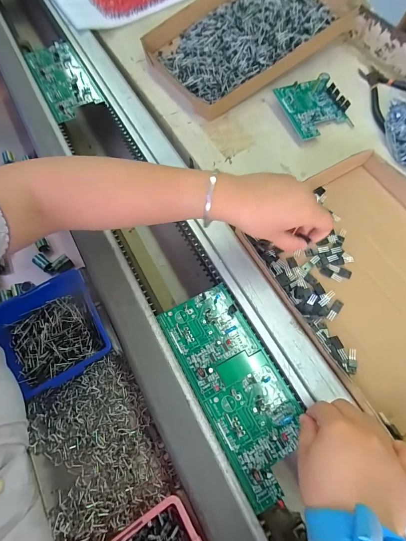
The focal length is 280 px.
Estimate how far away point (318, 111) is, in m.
0.443
